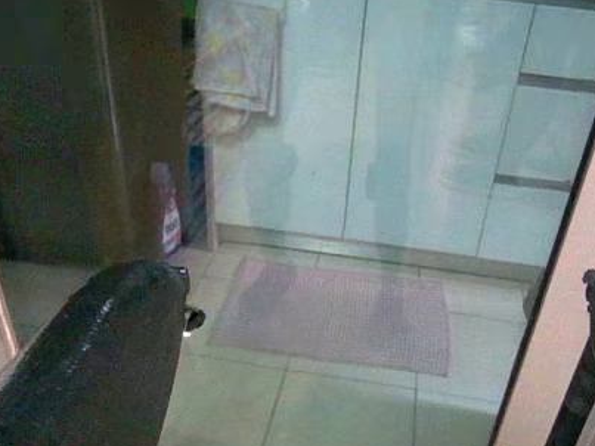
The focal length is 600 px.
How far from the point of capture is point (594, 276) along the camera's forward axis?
0.315ft

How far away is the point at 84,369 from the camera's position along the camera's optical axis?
68mm

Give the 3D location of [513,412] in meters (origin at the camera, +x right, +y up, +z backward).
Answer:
(0.237, -0.208, -0.639)

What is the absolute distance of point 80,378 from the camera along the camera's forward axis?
2.63 inches

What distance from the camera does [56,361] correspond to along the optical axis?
0.227ft

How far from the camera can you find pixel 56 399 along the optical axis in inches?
2.53

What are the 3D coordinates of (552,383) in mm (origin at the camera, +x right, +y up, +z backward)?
(258, -162, -585)

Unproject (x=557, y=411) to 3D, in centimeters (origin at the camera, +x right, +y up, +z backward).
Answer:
(27.3, -19.7, -60.6)

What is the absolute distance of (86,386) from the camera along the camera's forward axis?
6.7cm

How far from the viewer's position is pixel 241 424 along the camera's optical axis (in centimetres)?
84.8

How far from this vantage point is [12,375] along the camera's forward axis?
0.229 ft

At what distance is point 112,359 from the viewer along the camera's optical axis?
72mm
